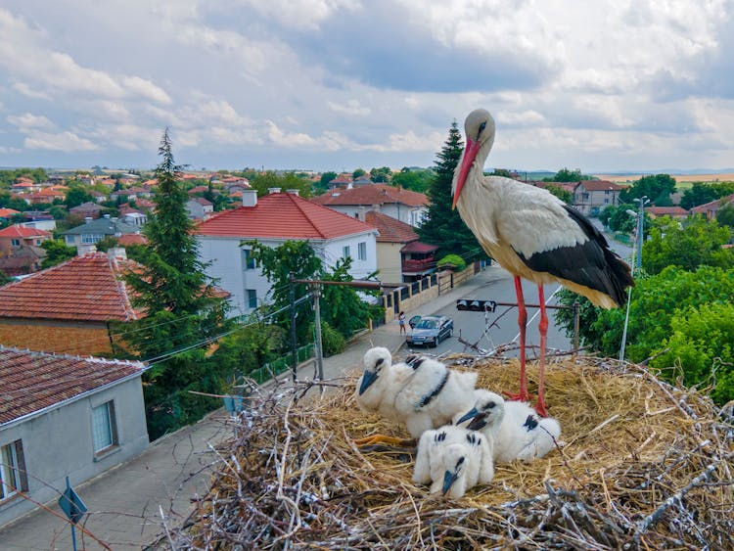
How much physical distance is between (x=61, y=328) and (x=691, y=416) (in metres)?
14.9

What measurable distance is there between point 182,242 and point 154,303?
64.1 inches

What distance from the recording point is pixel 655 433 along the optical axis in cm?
423

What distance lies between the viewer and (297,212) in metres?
26.4

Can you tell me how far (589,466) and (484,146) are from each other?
8.05ft

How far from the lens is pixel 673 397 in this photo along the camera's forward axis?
4816mm

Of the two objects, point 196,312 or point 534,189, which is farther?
point 196,312

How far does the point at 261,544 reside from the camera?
10.9 ft

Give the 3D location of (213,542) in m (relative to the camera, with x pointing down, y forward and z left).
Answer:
(1.45, 3.43, 0.83)

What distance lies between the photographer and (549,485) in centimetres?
312

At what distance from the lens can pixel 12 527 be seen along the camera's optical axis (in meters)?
10.3

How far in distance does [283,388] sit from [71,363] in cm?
872

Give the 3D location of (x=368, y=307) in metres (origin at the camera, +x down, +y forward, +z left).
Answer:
(1.18, 23.20, -0.05)

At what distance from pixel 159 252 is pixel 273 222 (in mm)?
11351

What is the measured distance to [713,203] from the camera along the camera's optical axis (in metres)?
72.6

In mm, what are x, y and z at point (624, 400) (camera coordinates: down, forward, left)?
(1003, 5070, -2064)

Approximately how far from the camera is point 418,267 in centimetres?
3662

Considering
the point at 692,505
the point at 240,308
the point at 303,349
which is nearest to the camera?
the point at 692,505

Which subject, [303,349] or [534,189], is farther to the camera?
[303,349]

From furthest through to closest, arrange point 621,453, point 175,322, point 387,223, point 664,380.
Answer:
point 387,223 → point 175,322 → point 664,380 → point 621,453

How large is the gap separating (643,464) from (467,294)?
96.4 feet

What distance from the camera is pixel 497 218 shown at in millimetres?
4875

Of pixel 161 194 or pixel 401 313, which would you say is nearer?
pixel 161 194
